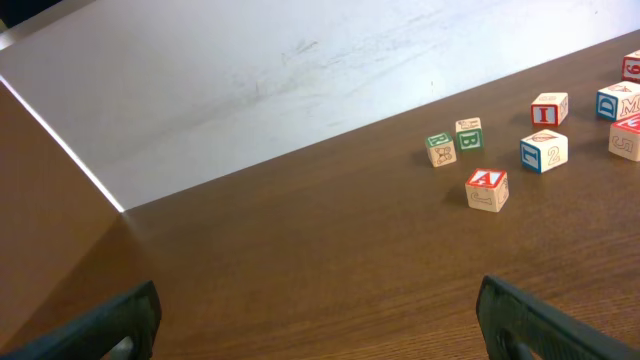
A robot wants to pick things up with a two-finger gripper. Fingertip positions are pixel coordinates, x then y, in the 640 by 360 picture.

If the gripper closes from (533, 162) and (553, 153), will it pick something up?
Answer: No

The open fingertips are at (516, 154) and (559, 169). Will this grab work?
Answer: Yes

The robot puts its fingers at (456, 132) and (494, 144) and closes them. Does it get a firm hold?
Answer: Yes

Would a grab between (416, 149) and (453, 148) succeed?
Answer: No

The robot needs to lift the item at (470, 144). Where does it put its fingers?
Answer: [[452, 139], [487, 143]]

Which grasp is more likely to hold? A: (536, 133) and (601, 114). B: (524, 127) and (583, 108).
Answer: B

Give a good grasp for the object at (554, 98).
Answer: [[528, 124], [570, 107]]

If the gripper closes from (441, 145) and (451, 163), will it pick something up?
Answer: Yes

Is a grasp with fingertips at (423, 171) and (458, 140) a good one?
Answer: No

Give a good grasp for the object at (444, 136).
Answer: [[425, 164], [461, 151]]

